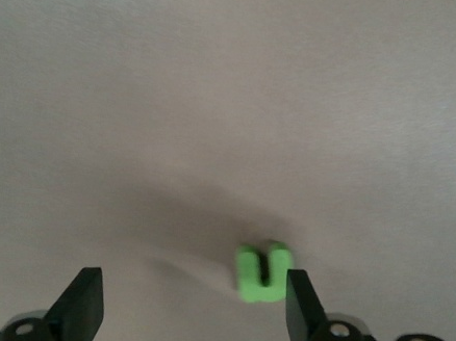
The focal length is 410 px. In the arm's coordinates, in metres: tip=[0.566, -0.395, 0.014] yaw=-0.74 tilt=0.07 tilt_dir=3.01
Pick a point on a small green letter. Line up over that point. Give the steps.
Small green letter: pixel (264, 292)
Going straight down, the gripper lands at: (198, 276)
Error right in the image: about 0.030 m
Error up in the image: about -0.003 m
Image right, in the arm's axes = (cos(yaw), sin(yaw)) = (cos(-0.74), sin(-0.74)) = (0.738, -0.674)
Image up, in the arm's axes = (-sin(yaw), cos(yaw)) = (0.674, 0.738)
Move = error right * image right + error up * image up = 0.030 * (0.738, -0.674) + (-0.003) * (0.674, 0.738) = (0.020, -0.022) m
New position = tip + move = (0.566, -0.395) + (0.020, -0.022) = (0.586, -0.417) m
Distance to move = sqrt(0.020^2 + (-0.022)^2) = 0.030 m
Lined up to begin with (within 0.02 m)? 0.030 >= 0.02, so no
